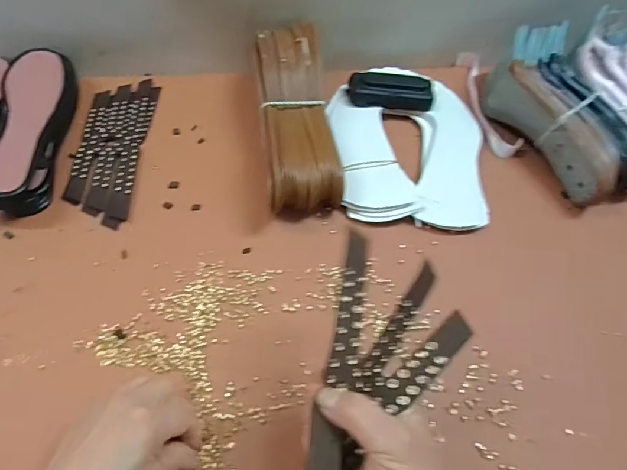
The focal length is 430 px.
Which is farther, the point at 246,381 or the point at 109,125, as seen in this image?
the point at 109,125

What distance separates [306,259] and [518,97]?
324mm

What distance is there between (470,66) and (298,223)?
0.381 meters

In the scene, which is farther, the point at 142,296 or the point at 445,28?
the point at 445,28

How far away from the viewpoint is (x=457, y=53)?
0.642m

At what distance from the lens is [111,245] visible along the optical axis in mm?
406

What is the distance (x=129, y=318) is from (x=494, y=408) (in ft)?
1.047

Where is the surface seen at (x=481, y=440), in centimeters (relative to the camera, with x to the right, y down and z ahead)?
(12.9, 16.0, 37.2)

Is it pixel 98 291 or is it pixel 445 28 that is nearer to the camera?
pixel 98 291

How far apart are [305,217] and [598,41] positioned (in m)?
0.415

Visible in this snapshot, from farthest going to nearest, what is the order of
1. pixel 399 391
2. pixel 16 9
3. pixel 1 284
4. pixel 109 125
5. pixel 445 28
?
pixel 16 9 > pixel 445 28 > pixel 109 125 > pixel 1 284 > pixel 399 391

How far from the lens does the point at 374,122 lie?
53.4cm

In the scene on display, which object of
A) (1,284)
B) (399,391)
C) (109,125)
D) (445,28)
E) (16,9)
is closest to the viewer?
(399,391)

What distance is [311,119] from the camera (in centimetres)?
46.5

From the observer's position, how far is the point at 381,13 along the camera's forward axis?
639mm

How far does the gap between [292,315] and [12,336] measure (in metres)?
0.246

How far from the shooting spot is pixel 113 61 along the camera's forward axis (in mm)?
545

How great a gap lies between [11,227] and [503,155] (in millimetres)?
567

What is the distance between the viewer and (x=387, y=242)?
1.519 feet

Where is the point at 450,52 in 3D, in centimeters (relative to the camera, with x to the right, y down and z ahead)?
(19.7, -27.0, 64.1)

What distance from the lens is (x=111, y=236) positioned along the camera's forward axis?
412 mm

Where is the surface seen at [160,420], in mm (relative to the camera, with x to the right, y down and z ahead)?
(-102, 122, 280)

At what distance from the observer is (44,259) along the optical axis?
38.4 centimetres
